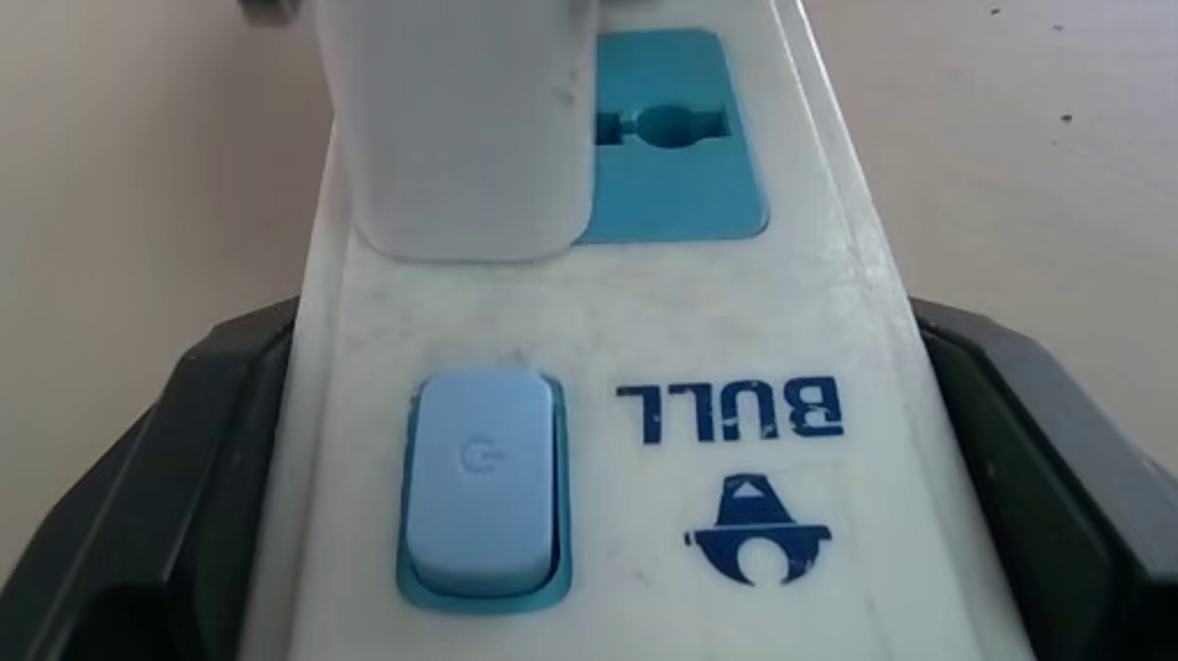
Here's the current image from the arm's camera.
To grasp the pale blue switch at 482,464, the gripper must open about 1.1cm.
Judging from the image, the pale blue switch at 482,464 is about 1.8cm long.
